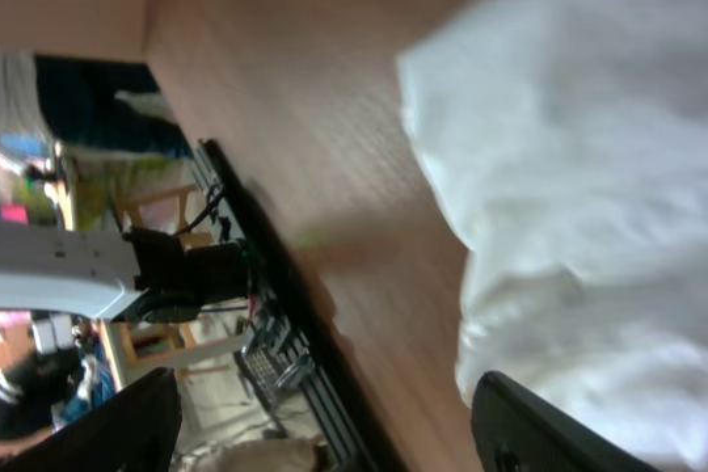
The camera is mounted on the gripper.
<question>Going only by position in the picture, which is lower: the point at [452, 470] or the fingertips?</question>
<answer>the point at [452, 470]</answer>
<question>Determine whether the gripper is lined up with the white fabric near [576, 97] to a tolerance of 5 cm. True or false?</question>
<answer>false</answer>
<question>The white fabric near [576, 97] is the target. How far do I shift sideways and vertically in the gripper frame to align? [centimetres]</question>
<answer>12.3 to the right, 4.6 up</answer>
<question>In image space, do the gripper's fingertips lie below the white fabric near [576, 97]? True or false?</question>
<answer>true</answer>
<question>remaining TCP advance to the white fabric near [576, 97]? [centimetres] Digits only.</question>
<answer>14.8</answer>
